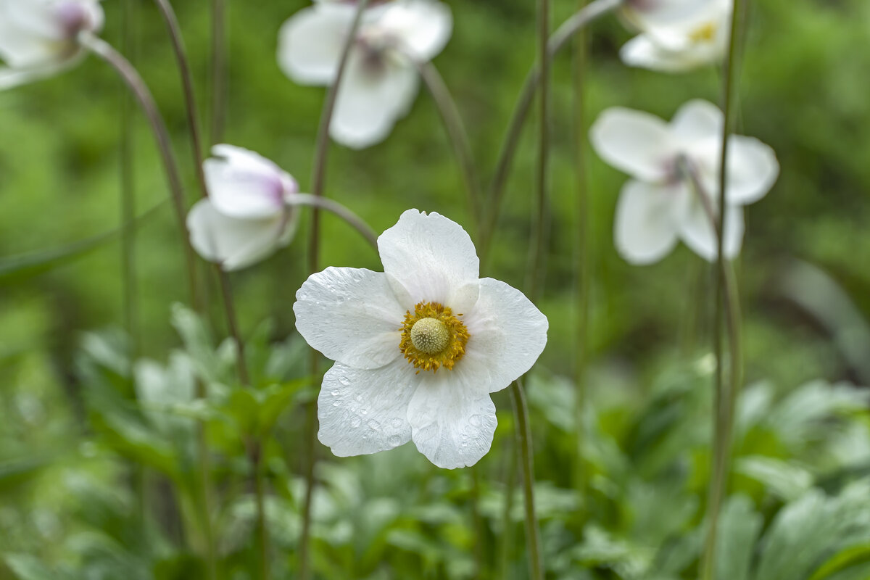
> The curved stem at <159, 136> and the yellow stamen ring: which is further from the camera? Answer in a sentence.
Comparing the curved stem at <159, 136> with the yellow stamen ring, the object at greater depth is the curved stem.
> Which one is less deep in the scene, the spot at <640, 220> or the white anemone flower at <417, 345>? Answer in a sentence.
Comparing the spot at <640, 220> and the white anemone flower at <417, 345>, the smaller distance from the camera belongs to the white anemone flower at <417, 345>.
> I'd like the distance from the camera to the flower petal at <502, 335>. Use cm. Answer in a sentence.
From the viewpoint of this photo, the flower petal at <502, 335> is 29.1 cm away.
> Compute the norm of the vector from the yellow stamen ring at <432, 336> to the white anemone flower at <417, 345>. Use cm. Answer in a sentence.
The vector from the yellow stamen ring at <432, 336> to the white anemone flower at <417, 345> has a length of 0.4 cm.
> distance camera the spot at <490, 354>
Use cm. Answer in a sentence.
Looking through the camera, the spot at <490, 354> is about 29.5 cm away.
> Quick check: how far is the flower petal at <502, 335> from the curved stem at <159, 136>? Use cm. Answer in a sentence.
Going straight from the flower petal at <502, 335> to the curved stem at <159, 136> covers 15.6 cm.
